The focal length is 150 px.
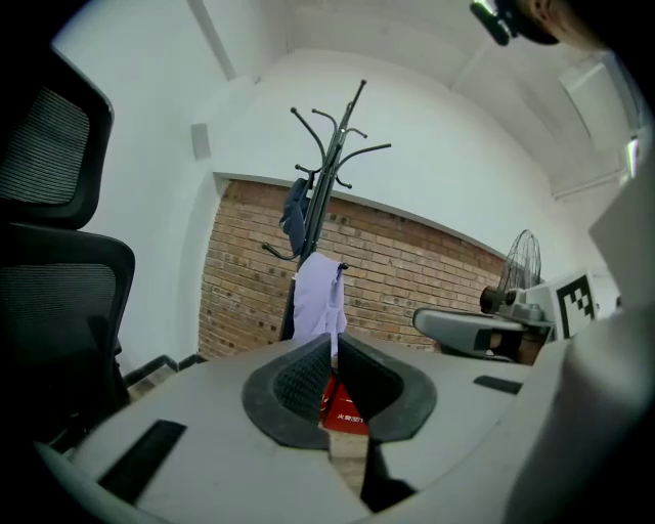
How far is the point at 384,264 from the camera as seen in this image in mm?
909

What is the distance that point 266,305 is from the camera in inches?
35.10

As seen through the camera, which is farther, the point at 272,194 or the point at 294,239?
the point at 272,194

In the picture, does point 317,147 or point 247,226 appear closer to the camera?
point 317,147

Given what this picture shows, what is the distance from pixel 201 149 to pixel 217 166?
15.2 centimetres

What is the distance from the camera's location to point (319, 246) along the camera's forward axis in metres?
0.91

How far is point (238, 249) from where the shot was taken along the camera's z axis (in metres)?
0.90

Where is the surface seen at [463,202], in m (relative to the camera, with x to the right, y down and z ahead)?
(0.864, -0.376, 0.777)

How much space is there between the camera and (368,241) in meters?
0.91

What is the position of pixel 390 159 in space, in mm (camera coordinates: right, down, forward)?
(357, -591, 772)

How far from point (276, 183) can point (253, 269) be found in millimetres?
539

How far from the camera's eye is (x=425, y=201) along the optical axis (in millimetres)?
773

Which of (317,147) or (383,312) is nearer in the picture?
(317,147)

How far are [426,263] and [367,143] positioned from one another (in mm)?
830

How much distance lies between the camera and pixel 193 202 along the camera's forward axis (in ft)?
2.32

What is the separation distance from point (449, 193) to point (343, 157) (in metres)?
0.69

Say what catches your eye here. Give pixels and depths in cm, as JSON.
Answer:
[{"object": "lavender garment", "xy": [319, 298], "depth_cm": 40.7}]

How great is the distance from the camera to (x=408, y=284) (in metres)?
0.91
